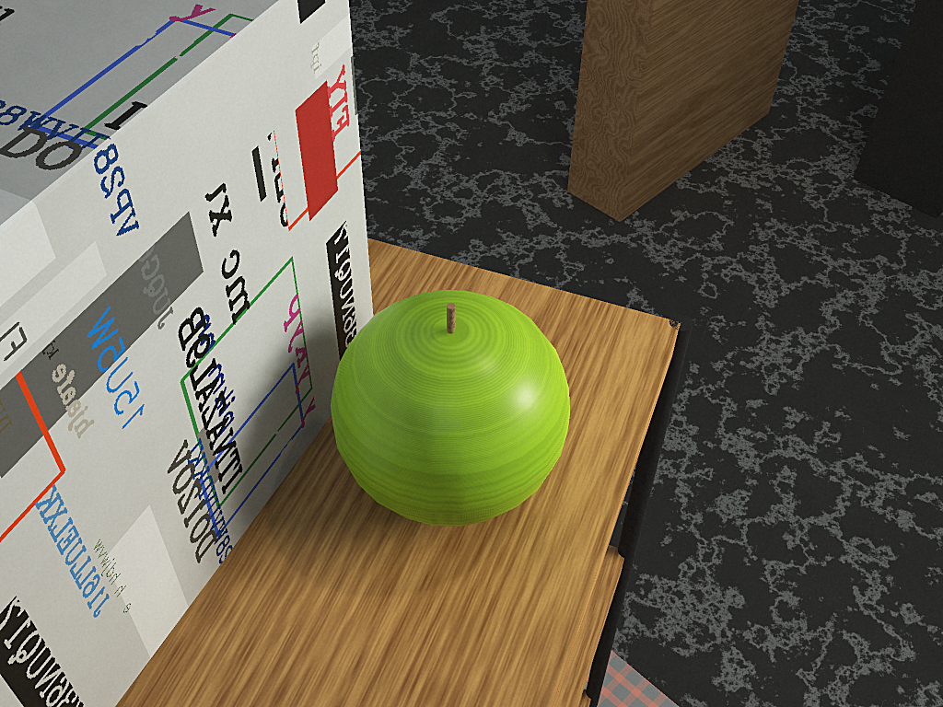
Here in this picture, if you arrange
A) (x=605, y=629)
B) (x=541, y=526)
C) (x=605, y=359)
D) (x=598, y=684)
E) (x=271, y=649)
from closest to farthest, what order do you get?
(x=271, y=649) < (x=541, y=526) < (x=605, y=359) < (x=605, y=629) < (x=598, y=684)

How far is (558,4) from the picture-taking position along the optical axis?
2701 mm

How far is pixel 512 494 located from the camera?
0.303 meters

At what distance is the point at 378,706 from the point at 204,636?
5.8 centimetres

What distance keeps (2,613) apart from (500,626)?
0.466ft

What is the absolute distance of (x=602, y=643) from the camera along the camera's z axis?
1.930 feet

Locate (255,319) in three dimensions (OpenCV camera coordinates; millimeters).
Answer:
(-62, -10, 290)

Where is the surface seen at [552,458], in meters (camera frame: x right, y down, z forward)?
(0.025, 0.032, 0.310)

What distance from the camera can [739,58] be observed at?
209.4 centimetres

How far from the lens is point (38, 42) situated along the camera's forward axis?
0.235m

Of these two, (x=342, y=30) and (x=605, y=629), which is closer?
(x=342, y=30)

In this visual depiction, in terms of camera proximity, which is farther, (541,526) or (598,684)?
(598,684)

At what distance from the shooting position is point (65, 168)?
20.3 cm

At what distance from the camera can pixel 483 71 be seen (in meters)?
2.474

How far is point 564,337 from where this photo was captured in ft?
1.290

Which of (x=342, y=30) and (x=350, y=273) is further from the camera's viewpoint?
(x=350, y=273)

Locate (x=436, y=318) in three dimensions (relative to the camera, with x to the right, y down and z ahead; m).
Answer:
(-0.010, -0.010, 0.302)

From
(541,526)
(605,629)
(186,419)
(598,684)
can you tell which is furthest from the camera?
(598,684)

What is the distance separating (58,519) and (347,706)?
4.07 inches

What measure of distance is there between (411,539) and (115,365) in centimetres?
12.7

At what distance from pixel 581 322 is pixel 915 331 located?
1689mm

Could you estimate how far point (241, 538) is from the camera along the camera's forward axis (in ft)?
1.082

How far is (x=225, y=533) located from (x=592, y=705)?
401 mm
